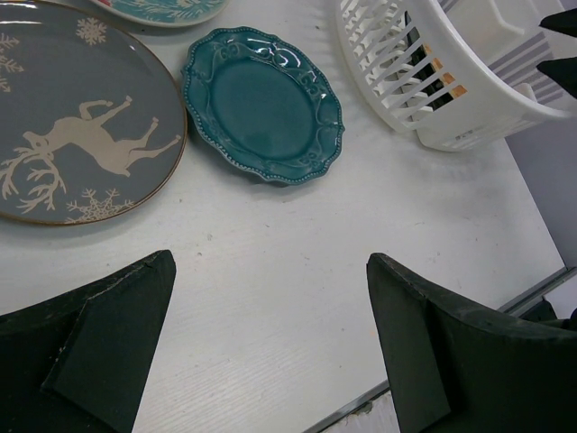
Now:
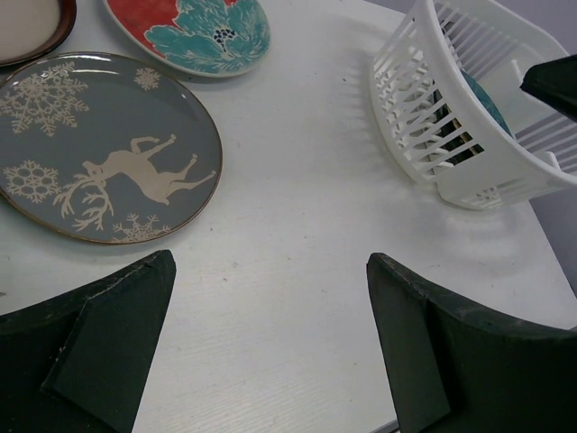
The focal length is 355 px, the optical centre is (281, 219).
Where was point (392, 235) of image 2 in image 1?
[375, 194]
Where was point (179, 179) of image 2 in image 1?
[140, 147]
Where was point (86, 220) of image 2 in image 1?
[33, 200]
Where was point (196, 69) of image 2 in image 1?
[149, 19]
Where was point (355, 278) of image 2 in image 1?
[339, 241]
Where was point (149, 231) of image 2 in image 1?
[109, 207]
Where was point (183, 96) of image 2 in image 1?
[136, 50]
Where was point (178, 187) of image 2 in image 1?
[139, 156]
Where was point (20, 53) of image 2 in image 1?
out of view
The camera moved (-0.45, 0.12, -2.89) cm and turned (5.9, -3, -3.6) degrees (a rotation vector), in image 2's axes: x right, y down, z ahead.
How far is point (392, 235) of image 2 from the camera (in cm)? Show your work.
Same point in image 1: (375, 194)
Lens distortion: small
With the camera's turn undone = (375, 194) rotated by (-5.9, 3, 3.6) degrees = (395, 237)
Disparity in x = 395 - 392 = 3 px, too small to triangulate
Estimated depth ≈ 49.5 cm
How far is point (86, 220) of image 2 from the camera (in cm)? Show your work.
Same point in image 1: (33, 200)
Lens distortion: small
With the camera's turn undone = (33, 200) rotated by (-5.9, 3, 3.6) degrees = (61, 222)
Disparity in x = 61 - 86 = -25 px
Pixels from centre = 61 - 281 = -220 px
Depth = (focal length × move right - pixels from centre × move ahead) / disparity = (355 × (-0.45) - (-220) × (-2.89)) / (-25) = (-159.75 - 635.8) / (-25) = -795.55 / (-25) = 31.8 cm
